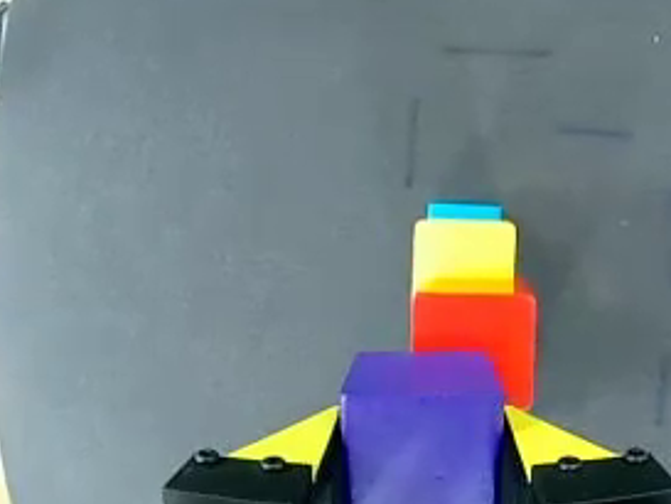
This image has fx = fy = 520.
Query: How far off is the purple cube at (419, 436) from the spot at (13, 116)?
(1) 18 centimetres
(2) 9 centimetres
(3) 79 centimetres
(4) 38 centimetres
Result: (4)
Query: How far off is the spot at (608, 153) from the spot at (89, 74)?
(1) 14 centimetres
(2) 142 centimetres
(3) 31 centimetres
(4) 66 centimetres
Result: (3)
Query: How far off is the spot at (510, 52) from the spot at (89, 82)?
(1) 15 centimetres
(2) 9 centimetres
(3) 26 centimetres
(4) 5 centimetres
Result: (3)
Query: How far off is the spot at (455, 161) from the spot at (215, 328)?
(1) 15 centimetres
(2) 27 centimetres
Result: (1)
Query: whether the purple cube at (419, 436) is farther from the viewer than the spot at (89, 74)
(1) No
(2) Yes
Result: (1)
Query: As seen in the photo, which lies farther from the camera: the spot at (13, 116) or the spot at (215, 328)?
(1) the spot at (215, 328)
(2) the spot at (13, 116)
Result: (2)
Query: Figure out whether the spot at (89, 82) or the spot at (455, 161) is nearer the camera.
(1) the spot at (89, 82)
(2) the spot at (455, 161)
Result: (2)
